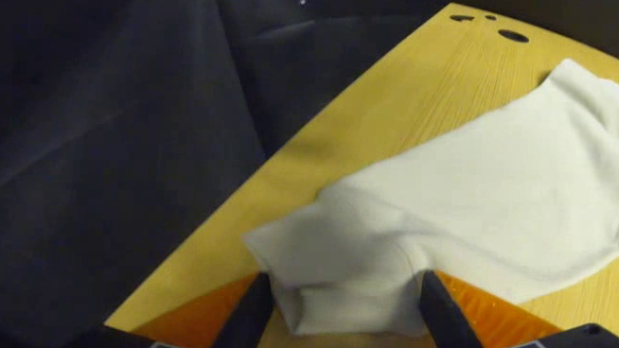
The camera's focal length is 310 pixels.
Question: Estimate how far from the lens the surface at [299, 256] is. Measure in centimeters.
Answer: 16.2cm

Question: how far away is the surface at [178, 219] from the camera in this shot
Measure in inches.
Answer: 21.4in

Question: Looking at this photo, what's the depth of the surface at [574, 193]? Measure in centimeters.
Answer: 16.2cm

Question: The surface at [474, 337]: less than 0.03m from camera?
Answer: no

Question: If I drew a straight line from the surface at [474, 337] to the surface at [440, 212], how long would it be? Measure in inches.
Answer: 4.0in

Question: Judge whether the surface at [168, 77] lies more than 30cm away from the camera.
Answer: yes

